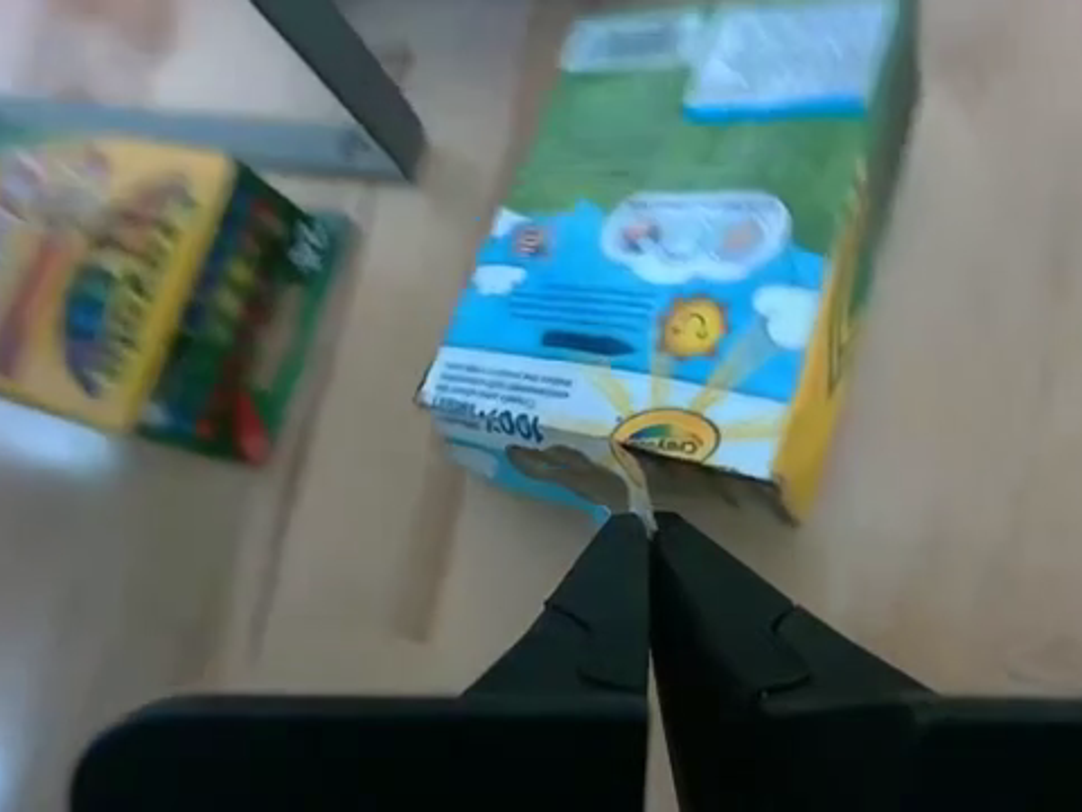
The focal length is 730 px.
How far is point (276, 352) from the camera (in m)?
0.189
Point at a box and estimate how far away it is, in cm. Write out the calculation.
Location: (111, 274)
Opposite edges: (61, 413), (146, 142)
Size in the image = √((146 - 61)² + (413 - 142)²) = 284 px
Actual size ≈ 7.0 cm
Distance from the camera = focal length × actual size / size in the image = 730 × 7.0 / 284 = 18.0 cm
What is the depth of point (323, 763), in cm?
3.5
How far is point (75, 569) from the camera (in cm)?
19.0
